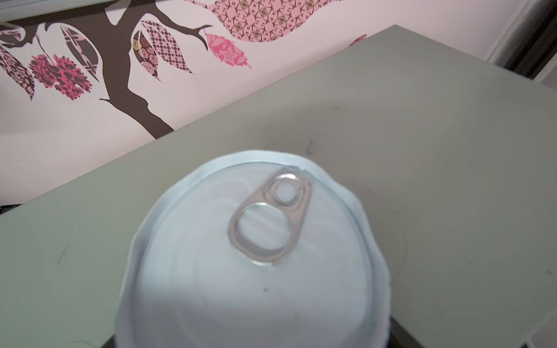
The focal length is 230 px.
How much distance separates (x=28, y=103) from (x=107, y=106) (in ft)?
0.461

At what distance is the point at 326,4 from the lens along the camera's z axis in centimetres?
32.2

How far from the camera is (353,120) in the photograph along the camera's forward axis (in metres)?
0.176

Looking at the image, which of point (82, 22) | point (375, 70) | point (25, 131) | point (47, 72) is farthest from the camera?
point (25, 131)

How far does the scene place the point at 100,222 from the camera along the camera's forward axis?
0.144 meters

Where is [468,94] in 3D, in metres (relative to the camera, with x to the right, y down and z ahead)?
(0.138, -0.054, 0.183)

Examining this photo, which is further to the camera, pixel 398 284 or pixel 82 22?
pixel 82 22

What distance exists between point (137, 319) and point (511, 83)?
0.265 meters

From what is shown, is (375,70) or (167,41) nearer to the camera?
(375,70)

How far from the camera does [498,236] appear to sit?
0.124 meters

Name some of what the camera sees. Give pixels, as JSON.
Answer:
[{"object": "pale pull-tab lid", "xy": [251, 282]}]

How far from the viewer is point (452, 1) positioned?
0.335 meters

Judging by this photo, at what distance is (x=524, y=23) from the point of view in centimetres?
35.7

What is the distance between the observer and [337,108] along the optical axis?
18.5 cm

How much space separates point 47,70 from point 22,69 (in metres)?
0.038

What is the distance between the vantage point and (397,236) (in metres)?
0.128

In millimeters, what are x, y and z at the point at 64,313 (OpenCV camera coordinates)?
(-115, 70, 115)

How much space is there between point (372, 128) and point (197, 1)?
28.7 cm
